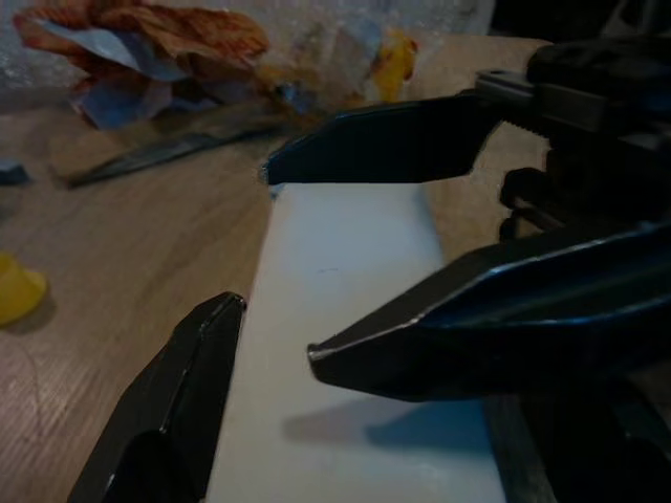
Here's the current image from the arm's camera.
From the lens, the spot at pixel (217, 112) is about 273mm away.
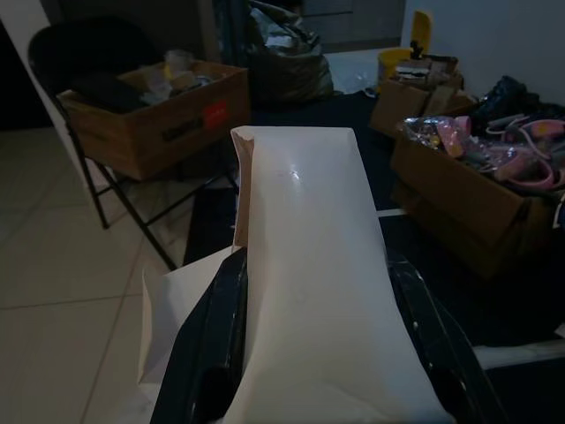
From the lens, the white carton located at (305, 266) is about 72mm away.
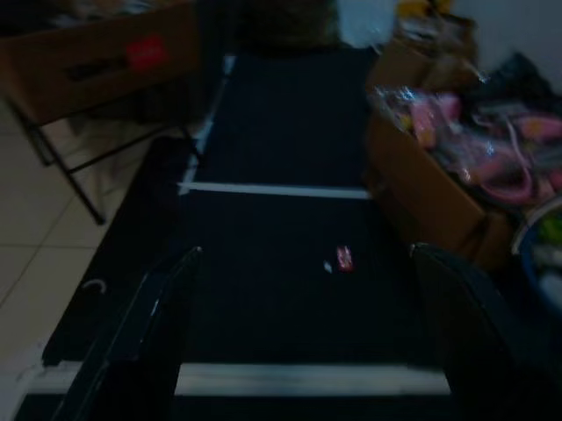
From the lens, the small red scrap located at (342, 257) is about 947mm away.
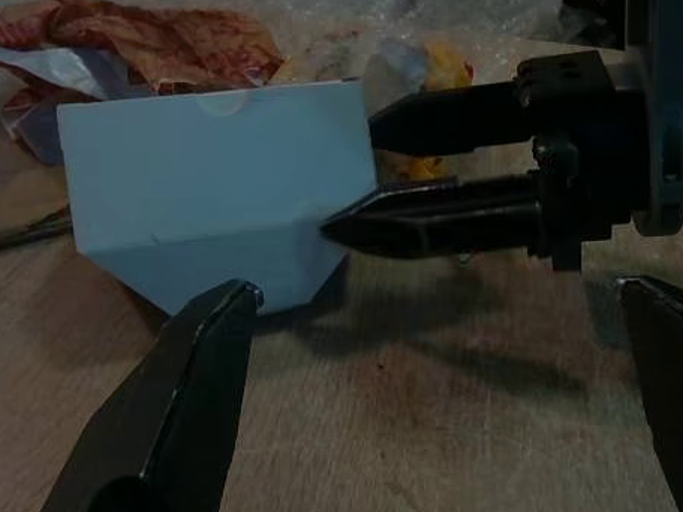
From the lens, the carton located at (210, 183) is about 200mm away.
